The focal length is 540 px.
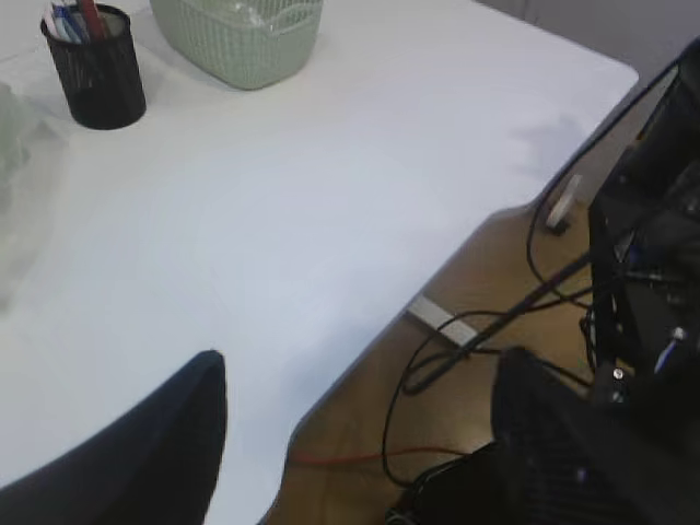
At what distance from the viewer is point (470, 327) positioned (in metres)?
1.30

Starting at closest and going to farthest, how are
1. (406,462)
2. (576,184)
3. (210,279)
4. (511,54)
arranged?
(210,279) → (511,54) → (406,462) → (576,184)

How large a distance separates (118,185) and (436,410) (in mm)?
871

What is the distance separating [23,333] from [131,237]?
116 mm

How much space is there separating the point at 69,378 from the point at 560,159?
545 mm

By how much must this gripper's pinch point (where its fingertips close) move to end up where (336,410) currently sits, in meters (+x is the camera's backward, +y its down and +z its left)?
(-1.015, 0.317, 0.030)

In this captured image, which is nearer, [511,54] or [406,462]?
[511,54]

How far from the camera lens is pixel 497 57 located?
769 millimetres

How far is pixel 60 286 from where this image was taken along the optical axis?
45.0 cm

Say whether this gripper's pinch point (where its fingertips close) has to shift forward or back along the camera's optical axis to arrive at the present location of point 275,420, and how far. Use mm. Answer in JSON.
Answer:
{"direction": "forward", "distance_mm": 270}

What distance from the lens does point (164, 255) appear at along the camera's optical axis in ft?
1.58

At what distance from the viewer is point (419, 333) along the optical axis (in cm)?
127.6

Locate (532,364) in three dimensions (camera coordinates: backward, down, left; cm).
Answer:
(-10.9, 2.4, -3.7)

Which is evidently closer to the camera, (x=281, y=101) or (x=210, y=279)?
(x=210, y=279)

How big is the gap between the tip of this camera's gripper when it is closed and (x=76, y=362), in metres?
0.36

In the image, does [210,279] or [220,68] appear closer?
[210,279]

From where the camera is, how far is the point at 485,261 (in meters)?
1.45

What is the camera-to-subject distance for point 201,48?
25.53 inches

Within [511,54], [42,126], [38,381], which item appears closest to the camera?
[38,381]

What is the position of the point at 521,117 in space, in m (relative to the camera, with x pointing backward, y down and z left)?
(-0.679, -0.160, -0.215)

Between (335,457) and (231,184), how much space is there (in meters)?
0.72

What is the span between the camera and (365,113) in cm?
65.2

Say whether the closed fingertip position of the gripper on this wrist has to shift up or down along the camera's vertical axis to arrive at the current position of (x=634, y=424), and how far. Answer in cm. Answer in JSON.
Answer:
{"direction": "down", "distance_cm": 9.7}

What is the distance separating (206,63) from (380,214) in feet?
1.01

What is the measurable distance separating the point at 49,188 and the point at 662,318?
23.02 inches

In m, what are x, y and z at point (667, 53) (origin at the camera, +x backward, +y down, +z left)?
(-1.275, -0.450, -0.747)

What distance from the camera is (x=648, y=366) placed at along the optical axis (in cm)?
46.2
